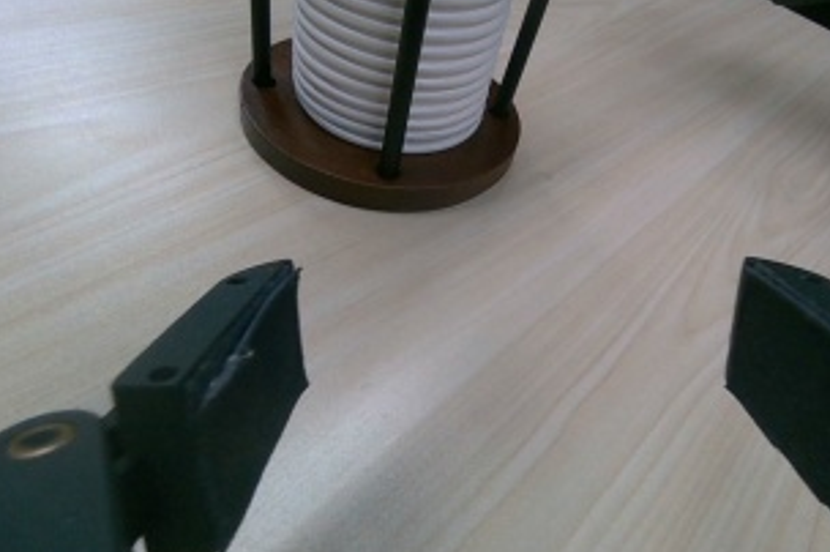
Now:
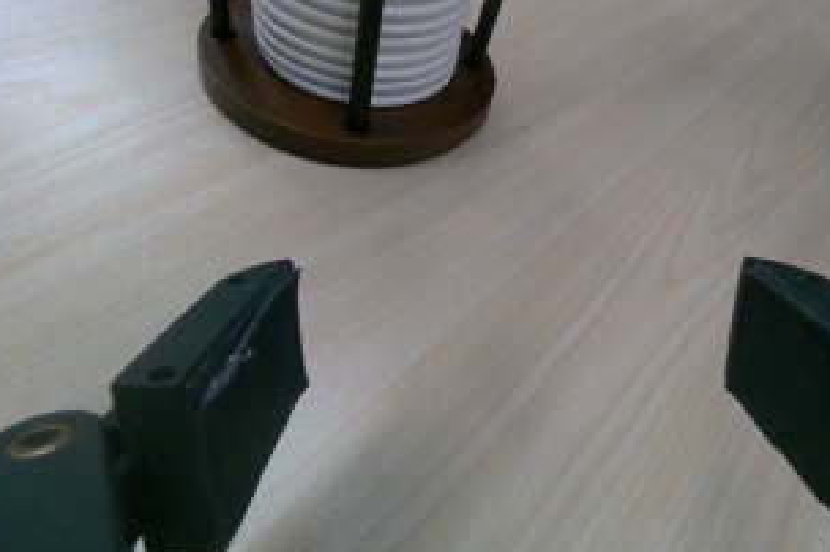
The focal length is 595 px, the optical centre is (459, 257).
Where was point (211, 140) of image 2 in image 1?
[249, 182]
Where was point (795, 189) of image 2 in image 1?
[812, 241]
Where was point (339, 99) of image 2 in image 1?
[372, 146]
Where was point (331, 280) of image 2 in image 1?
[360, 320]
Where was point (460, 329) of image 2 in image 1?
[482, 372]
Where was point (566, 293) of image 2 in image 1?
[586, 339]
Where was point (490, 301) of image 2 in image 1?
[512, 345]
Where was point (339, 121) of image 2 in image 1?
[371, 167]
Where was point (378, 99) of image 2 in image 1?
[408, 146]
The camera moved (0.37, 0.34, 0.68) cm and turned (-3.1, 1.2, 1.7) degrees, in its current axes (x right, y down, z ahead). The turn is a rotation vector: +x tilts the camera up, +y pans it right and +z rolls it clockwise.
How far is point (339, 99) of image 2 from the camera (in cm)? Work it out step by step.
Match in image 1: (372, 146)
Lens distortion: small
With the camera's turn undone = (372, 146) rotated by (3.1, -1.2, -1.7) degrees = (354, 115)
Disparity in y = 115 - 99 = 16 px
Pixels from centre = 115 - 257 = -142 px
Depth = (focal length · move down - pixels from centre · move ahead) / disparity = (595 · 0.34 - (-142) · 0.68) / 16 = (202.3 - (-96.56)) / 16 = 298.86 / 16 = 18.7 cm
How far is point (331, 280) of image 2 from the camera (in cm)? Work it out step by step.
Match in image 1: (360, 320)
Lens distortion: small
With the camera's turn undone = (360, 320) rotated by (3.1, -1.2, -1.7) degrees = (349, 291)
Disparity in x = 349 - 331 = 18 px
Pixels from centre = 349 - 459 = -110 px
Depth = (focal length · move right - pixels from centre · move ahead) / disparity = (595 · 0.37 - (-110) · 0.68) / 18 = (220.15 - (-74.8)) / 18 = 294.95 / 18 = 16.4 cm
